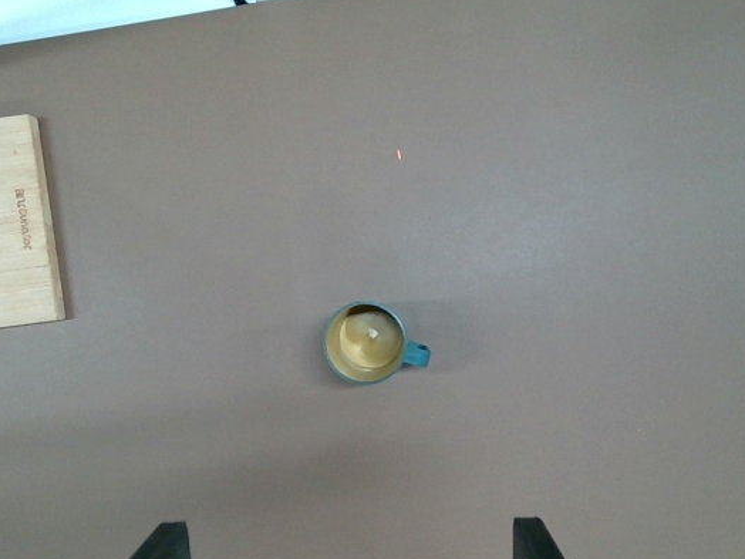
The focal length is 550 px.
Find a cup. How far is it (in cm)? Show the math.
Position in the image: (367, 347)
Edge pixels: (326, 355), (404, 330)
Apparent size = sqrt((404 - 326)^2 + (355 - 330)^2) = 82 px
Real size: about 9.0 cm
Distance = focal length * real size / apparent size = 550 * 9.0 / 82 = 60.4 cm
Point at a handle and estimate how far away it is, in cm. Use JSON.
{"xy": [415, 352], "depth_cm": 59.0}
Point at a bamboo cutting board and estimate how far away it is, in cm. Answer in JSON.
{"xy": [7, 288], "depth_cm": 63.3}
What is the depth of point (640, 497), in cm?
62.6
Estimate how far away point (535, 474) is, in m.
0.631
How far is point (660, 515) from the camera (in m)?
0.626
